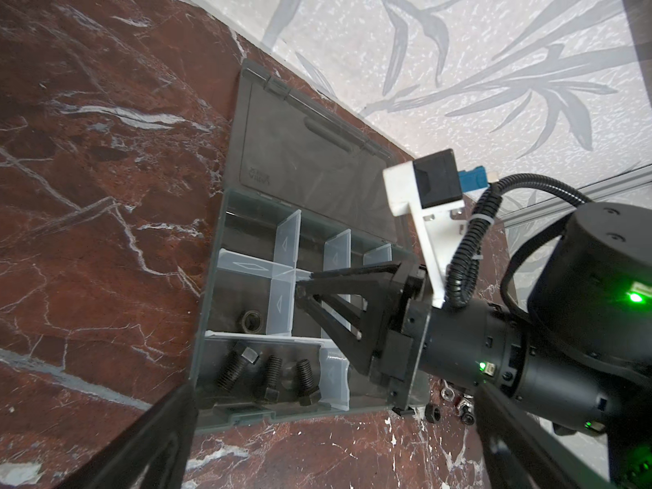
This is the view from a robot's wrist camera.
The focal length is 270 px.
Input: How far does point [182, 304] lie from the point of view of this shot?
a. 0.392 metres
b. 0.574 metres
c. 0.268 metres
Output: c. 0.268 metres
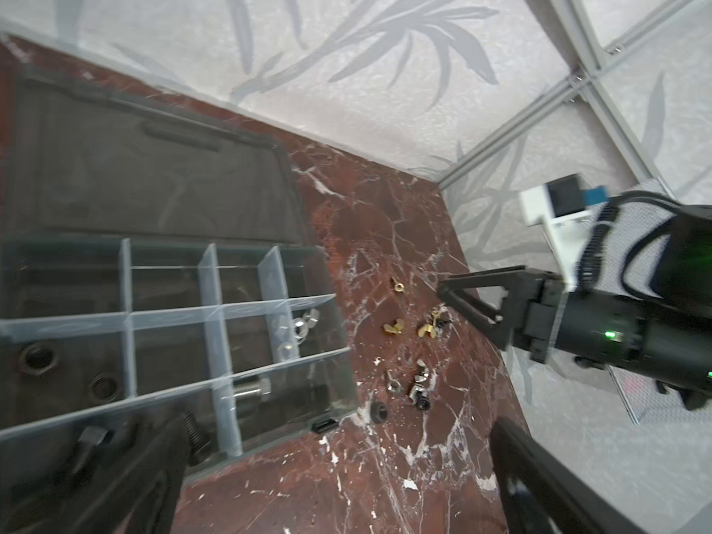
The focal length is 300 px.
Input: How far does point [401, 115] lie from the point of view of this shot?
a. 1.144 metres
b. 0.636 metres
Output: b. 0.636 metres
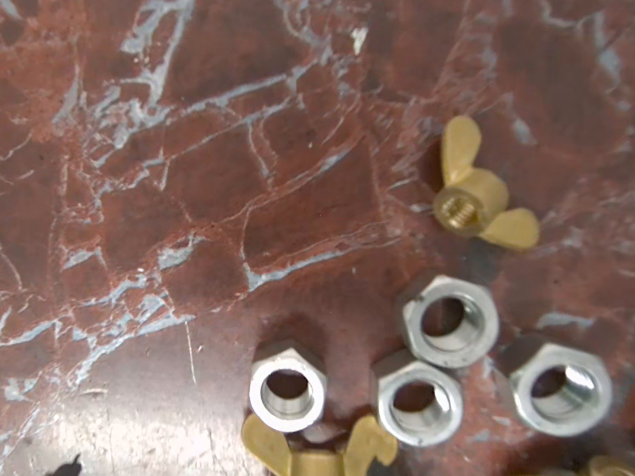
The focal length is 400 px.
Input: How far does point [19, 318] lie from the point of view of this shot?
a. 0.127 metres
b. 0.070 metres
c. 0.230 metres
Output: a. 0.127 metres
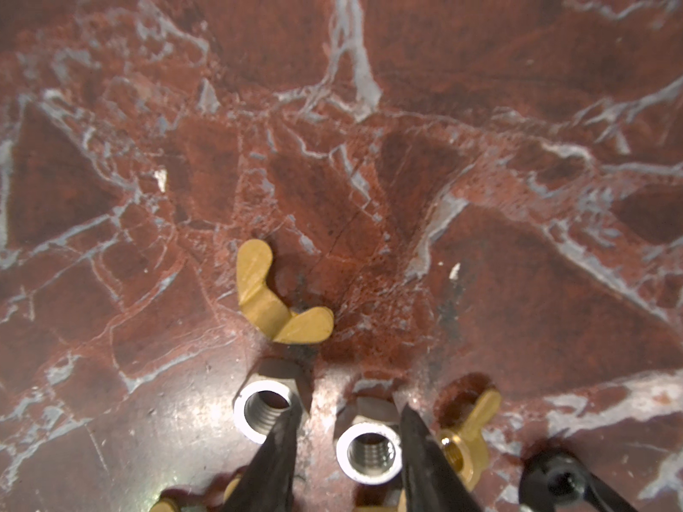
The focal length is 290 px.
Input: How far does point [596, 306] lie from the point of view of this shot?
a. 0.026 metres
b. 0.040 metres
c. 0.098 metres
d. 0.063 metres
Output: c. 0.098 metres
